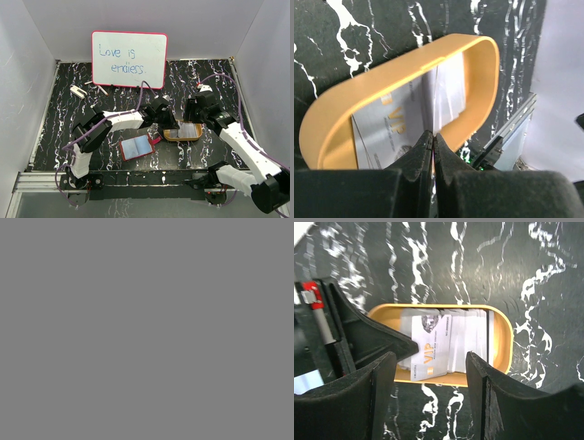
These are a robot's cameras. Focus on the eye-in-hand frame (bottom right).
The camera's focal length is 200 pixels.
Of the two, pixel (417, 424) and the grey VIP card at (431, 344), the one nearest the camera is the grey VIP card at (431, 344).
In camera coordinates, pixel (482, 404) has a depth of 91mm.
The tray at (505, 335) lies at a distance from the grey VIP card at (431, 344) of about 97mm.
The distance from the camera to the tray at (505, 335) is 255mm.
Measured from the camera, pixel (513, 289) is 261mm away.
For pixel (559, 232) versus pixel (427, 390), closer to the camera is pixel (559, 232).
